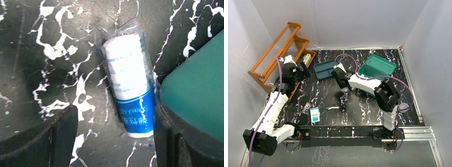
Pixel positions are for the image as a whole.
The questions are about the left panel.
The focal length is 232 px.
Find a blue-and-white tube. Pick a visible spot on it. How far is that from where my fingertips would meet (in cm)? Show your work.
Where the fingertips would meet: pixel (115, 109), depth ≈ 14.9 cm
Blue-and-white tube: pixel (130, 90), depth ≈ 17.5 cm
Ahead = object depth - fingertip depth = 17.5 - 14.9 = 2.6 cm
Right of the fingertips ≈ 1.0 cm
Down from the fingertips ≈ -1.2 cm
Distance = sqrt(ahead^2 + right^2 + down^2) = sqrt(2.6^2 + 1.0^2 + (-1.2)^2) = 3.0 cm
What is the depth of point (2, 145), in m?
0.08
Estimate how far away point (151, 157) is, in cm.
23.7
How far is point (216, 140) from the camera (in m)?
0.09
